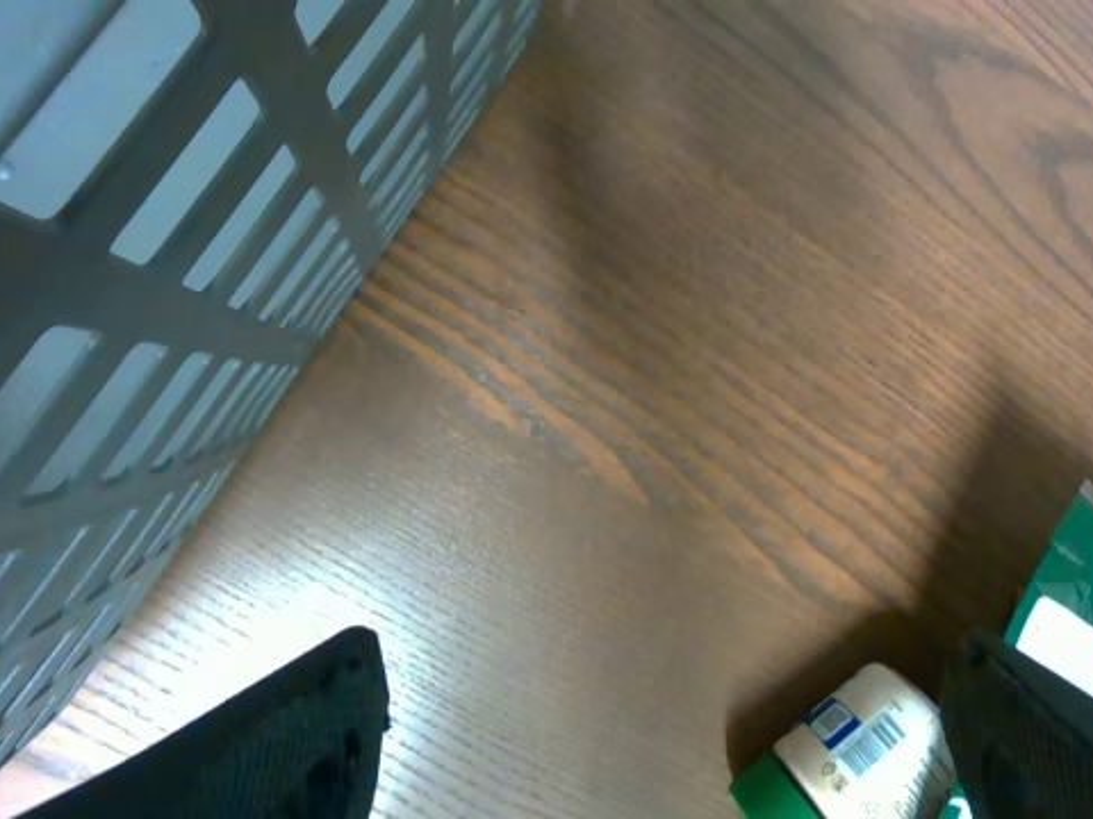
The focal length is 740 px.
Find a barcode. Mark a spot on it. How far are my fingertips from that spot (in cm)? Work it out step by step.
Where the fingertips would meet: at (651, 672), depth ≈ 9.5 cm
Barcode: at (877, 735), depth ≈ 27.9 cm
Forward = object depth − fingertip depth = 27.9 − 9.5 = 18.4 cm
Right of the fingertips ≈ 8.4 cm
Down from the fingertips ≈ 9.0 cm
Straight-line distance = √(forward² + right² + down²) = √(18.4² + 8.4² + 9.0²) = 22.1 cm
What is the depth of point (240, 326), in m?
0.146
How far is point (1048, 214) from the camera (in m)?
0.369
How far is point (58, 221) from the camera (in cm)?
7.0
